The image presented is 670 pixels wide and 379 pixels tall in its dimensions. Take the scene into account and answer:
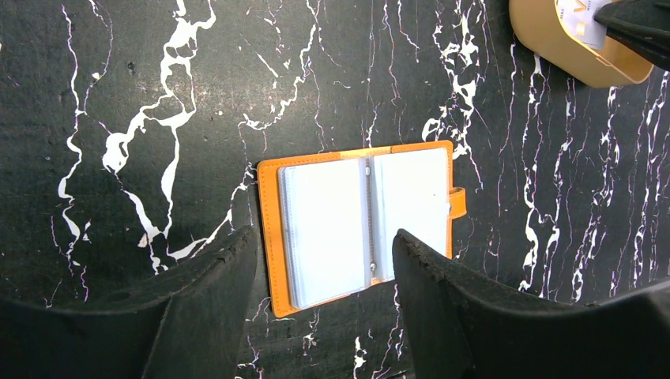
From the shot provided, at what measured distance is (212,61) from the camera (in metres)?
0.191

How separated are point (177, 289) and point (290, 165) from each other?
0.142 meters

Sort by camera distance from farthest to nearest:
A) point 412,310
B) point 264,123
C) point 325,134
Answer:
point 325,134, point 264,123, point 412,310

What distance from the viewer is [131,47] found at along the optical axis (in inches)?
6.79

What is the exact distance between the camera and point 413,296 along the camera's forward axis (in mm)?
111

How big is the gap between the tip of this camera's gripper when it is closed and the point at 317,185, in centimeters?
7.4

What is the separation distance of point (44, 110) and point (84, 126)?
0.055 feet

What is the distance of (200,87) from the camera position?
0.190 meters

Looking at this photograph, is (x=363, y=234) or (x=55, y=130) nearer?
(x=55, y=130)

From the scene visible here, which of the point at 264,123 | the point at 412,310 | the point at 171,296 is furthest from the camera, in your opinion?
the point at 264,123

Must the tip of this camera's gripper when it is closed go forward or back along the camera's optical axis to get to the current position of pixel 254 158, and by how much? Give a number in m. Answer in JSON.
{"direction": "forward", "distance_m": 0.060}

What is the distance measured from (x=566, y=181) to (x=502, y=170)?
11.5 cm

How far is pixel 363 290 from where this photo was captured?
0.810 ft

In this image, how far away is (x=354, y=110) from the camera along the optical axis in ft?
0.779

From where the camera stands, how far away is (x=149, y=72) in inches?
6.99

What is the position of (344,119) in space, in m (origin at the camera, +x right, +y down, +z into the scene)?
(0.011, -0.050, 0.235)

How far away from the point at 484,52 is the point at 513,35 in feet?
0.135

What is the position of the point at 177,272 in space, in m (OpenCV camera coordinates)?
(-0.041, 0.022, 0.092)

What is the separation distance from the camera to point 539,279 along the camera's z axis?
374 millimetres

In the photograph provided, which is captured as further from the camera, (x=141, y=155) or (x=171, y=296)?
(x=141, y=155)

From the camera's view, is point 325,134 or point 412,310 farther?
point 325,134

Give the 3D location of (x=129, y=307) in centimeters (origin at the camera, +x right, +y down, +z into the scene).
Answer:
(-3.6, 2.1, 6.1)

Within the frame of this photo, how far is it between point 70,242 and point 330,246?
14.5cm

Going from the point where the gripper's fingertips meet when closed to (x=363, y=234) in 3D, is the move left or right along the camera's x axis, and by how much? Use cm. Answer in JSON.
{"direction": "right", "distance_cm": 2.6}

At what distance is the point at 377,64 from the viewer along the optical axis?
242 mm

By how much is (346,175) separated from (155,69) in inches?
5.00

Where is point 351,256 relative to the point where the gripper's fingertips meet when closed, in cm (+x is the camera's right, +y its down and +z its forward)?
(1.8, 2.6, 8.9)
